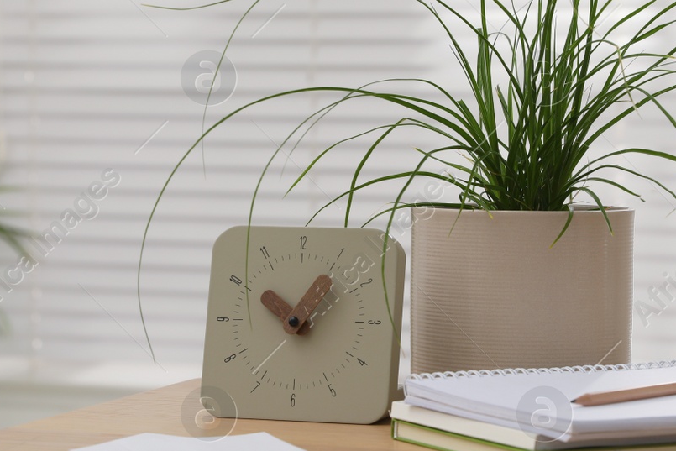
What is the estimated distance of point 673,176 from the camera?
1955 mm

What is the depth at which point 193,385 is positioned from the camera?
4.12 feet

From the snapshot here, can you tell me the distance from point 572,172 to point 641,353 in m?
1.04

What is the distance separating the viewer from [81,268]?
2.23 meters

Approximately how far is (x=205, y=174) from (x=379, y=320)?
3.90 feet

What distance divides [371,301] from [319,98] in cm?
113

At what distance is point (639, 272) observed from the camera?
6.43 feet

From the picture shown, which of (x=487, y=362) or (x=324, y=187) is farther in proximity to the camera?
(x=324, y=187)

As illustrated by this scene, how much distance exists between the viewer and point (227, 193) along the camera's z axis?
2151 millimetres

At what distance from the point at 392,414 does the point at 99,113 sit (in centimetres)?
144

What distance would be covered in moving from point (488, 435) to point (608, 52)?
1.24 meters

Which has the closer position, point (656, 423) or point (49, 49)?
point (656, 423)

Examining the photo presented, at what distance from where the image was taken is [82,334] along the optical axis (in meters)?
2.22

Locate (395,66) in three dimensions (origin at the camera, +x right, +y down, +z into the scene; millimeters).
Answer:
(109, -296, 2082)

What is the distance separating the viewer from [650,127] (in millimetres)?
1972

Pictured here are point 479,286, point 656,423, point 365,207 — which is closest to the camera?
point 656,423

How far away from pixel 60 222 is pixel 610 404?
5.17 feet

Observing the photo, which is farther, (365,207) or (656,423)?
(365,207)

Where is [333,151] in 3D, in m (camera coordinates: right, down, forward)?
(-0.01, -0.14, 2.08)

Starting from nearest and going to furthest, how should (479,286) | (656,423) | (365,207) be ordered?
(656,423) → (479,286) → (365,207)

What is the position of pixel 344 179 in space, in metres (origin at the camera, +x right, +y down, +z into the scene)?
(0.01, -0.09, 2.08)

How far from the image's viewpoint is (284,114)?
2117 millimetres

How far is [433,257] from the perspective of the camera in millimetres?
1036
